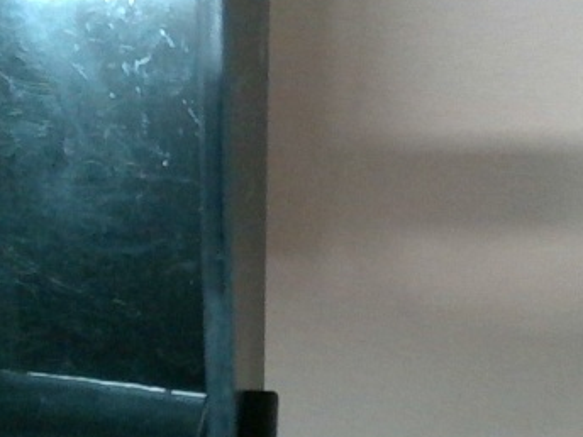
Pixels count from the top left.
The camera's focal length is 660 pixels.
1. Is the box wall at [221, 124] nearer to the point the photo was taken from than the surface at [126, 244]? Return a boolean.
true
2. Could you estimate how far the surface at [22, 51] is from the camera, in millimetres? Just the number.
188
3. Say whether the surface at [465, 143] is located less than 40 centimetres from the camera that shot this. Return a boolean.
true
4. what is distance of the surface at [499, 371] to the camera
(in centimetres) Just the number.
24.4
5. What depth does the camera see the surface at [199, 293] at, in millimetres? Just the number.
203
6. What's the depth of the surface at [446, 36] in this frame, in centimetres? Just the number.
21.6
